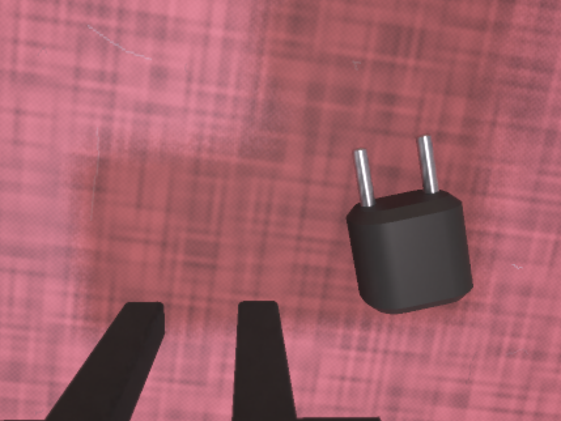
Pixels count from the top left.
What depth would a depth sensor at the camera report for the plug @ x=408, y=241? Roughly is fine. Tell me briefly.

13cm, roughly.

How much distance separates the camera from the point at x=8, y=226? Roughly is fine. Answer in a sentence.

The point at x=8, y=226 sits about 14cm away.

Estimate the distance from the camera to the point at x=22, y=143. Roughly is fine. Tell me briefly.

Maybe 14cm.

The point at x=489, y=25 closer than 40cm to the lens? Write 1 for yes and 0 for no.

1

